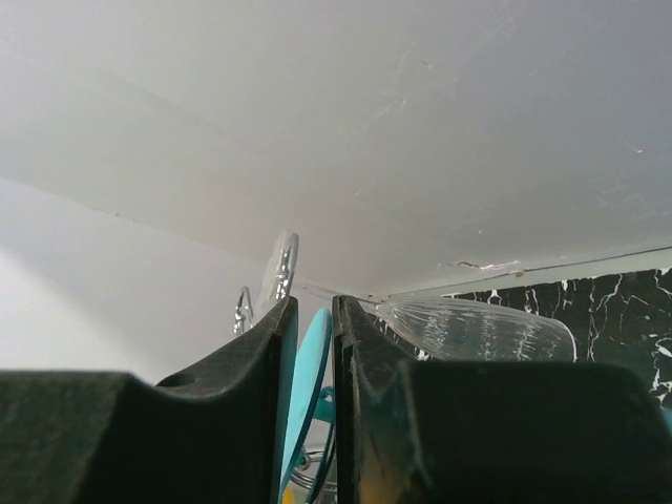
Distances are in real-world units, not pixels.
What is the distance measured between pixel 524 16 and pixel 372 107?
130mm

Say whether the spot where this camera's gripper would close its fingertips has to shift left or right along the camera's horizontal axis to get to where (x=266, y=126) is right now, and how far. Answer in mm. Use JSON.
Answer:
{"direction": "left", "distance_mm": 59}

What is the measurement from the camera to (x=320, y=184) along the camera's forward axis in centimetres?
47.6

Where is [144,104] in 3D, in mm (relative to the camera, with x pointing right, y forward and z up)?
(-190, 405, 149)

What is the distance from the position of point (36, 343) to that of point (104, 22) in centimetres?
56.9

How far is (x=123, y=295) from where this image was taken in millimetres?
729

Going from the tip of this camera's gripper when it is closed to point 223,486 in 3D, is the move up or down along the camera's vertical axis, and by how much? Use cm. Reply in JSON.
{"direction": "down", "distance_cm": 1.6}

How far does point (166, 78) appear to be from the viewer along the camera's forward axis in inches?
14.12

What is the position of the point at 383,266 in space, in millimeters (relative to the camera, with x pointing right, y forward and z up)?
(78, 688, -17)

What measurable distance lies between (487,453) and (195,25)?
1.111ft

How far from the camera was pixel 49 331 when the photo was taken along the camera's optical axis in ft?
2.211

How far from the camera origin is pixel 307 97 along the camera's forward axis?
34.0cm

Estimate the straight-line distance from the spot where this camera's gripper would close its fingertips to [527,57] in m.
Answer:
0.212

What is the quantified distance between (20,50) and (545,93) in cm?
43.7

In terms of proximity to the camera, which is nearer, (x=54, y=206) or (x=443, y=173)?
(x=443, y=173)

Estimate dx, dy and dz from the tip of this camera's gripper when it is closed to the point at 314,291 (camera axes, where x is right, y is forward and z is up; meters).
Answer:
(-0.040, 0.734, -0.059)

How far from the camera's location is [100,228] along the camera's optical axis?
72.8 cm

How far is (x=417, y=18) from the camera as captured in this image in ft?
0.802

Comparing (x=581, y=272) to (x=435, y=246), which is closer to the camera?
(x=581, y=272)

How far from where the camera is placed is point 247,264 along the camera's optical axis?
83.2cm

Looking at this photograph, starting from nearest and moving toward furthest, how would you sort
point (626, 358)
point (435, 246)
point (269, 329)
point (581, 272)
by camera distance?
point (269, 329) < point (626, 358) < point (581, 272) < point (435, 246)

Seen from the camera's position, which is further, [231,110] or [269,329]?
[231,110]

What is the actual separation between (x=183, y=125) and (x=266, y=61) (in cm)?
15.6

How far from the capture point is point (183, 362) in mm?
753

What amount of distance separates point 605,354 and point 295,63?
1.265 feet

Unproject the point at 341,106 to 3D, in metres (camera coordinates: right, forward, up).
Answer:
(0.004, 0.339, 0.123)

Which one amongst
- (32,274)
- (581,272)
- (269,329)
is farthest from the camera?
(32,274)
